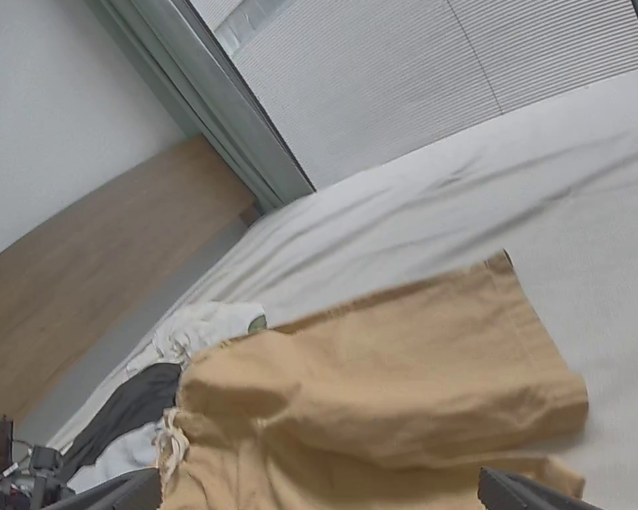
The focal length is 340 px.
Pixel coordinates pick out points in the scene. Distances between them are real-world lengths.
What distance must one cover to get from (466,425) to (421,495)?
56mm

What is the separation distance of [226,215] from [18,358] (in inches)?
35.88

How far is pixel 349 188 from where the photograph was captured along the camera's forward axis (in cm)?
109.2

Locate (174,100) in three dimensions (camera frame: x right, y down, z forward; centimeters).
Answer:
(-60.5, -66.4, 134.7)

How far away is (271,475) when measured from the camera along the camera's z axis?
0.252 m

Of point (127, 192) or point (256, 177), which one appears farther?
point (256, 177)

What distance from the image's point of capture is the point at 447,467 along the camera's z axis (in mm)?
182

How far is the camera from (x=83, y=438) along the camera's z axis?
1.619ft

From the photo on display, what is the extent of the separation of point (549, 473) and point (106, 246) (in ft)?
3.959

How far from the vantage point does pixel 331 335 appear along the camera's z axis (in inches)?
16.37

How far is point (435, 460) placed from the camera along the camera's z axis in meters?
0.184

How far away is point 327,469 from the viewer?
0.778 feet

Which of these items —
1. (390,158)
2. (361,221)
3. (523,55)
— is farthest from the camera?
(390,158)

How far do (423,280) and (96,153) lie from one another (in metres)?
1.259

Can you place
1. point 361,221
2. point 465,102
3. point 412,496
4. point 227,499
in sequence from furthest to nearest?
1. point 465,102
2. point 361,221
3. point 227,499
4. point 412,496

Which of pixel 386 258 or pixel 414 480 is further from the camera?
pixel 386 258

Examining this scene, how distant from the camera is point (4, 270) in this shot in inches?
30.33

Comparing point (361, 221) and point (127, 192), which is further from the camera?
point (127, 192)

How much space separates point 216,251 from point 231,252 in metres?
0.163

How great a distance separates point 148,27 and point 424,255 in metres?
1.425

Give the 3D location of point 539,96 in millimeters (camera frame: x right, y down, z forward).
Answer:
(673, -508, 917)

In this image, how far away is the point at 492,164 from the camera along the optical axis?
0.612 metres

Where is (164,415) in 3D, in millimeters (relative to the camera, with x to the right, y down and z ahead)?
(-209, 210, 403)
